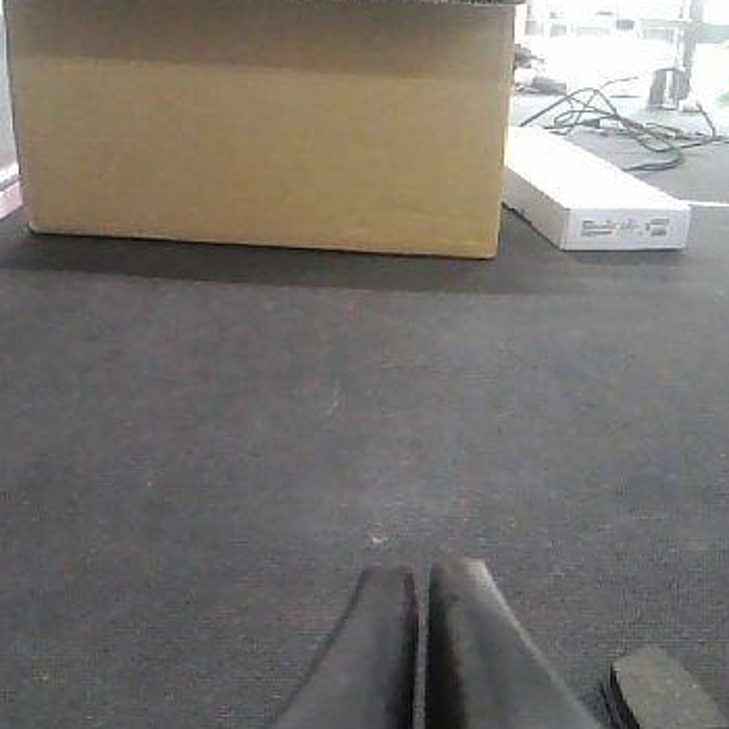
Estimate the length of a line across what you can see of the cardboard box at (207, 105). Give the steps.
Actual span: about 44.5 cm
Endpoints: (14, 94), (505, 123)
Span in the image = sqrt((505 - 14)^2 + (123 - 94)^2) = 492 px
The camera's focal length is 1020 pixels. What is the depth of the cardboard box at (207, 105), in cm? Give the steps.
Distance = focal length * actual span / span in the image = 1020 * 44.5 / 492 = 92.3 cm
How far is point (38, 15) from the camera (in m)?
0.912
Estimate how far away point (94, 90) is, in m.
0.937
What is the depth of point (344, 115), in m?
0.950
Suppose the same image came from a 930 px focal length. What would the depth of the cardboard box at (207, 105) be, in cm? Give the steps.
Distance = focal length * actual span / span in the image = 930 * 44.5 / 492 = 84.1 cm
